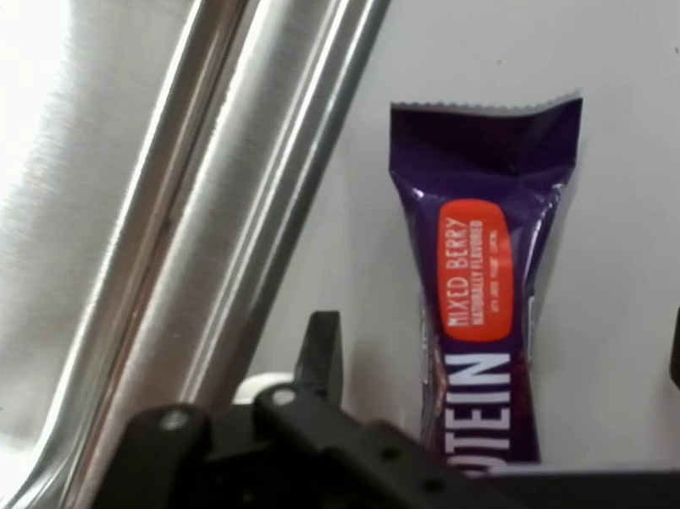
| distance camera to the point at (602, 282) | 0.18 meters |
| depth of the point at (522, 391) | 0.16 meters |
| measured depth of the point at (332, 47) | 0.17 meters |
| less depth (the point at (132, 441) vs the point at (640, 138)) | the point at (132, 441) |
